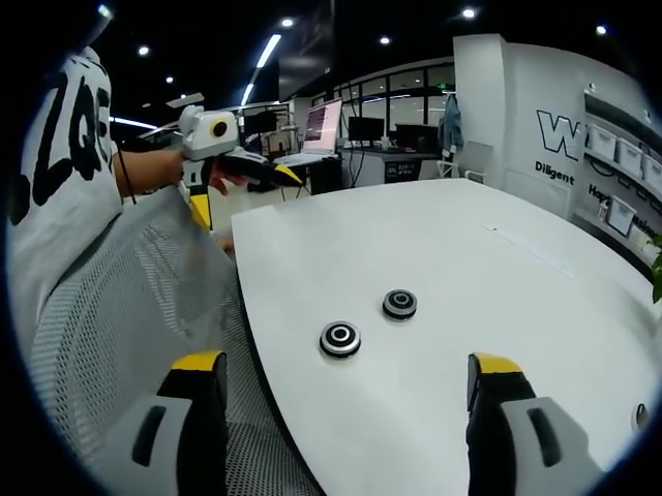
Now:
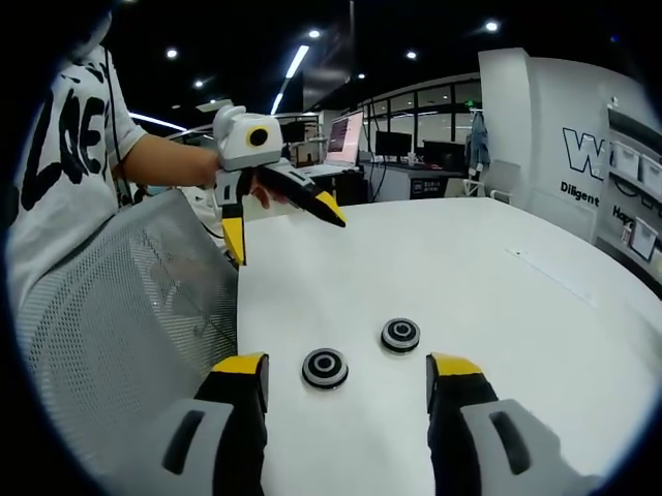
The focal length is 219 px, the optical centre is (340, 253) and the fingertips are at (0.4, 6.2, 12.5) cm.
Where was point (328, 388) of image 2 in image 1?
[344, 357]
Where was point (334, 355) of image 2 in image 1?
[348, 327]
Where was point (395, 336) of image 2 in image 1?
[396, 304]
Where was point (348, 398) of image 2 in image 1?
[363, 364]
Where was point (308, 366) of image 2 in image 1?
[326, 337]
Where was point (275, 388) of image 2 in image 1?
[296, 362]
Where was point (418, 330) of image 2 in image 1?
[415, 299]
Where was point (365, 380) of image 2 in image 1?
[374, 347]
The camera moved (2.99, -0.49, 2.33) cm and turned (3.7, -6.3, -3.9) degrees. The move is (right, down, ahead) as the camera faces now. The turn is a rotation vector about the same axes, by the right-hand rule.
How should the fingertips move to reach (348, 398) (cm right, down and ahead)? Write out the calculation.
Same point in image 1: (363, 364)
Lens distortion: noticeable, but triangulation still works here
With the camera's turn undone = (363, 364) rotated by (-3.7, 6.3, 3.9) degrees = (380, 387)
Shift in x = 380 - 348 = 32 px
Pixels from centre = 380 - 340 = 40 px
Depth = (focal length * move right - pixels from centre * move ahead) / shift = (219 * 2.99 - 40 * 2.33) / 32 = (654.81 - 93.2) / 32 = 561.61 / 32 = 17.6 cm
Right of the camera: about 0.8 cm
Down from the camera: about 13.8 cm
Offset = (right, down, depth) - fingertips = (0.8, 13.8, 17.6) - (0.4, 6.2, 12.5) = (0.4, 7.6, 5.1) cm
Between the fingers? no
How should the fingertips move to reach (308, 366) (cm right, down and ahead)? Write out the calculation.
Same point in image 1: (326, 337)
Lens distortion: small
With the camera's turn undone = (326, 337) rotated by (-3.7, 6.3, 3.9) degrees = (344, 353)
Shift in x = 344 - 308 = 36 px
Pixels from centre = 344 - 340 = 4 px
Depth = (focal length * move right - pixels from centre * move ahead) / shift = (219 * 2.99 - 4 * 2.33) / 36 = (654.81 - 9.32) / 36 = 645.49 / 36 = 17.9 cm
Right of the camera: about -2.8 cm
Down from the camera: about 10.2 cm
Offset = (right, down, depth) - fingertips = (-2.8, 10.2, 17.9) - (0.4, 6.2, 12.5) = (-3.2, 4.0, 5.4) cm
Between the fingers? no
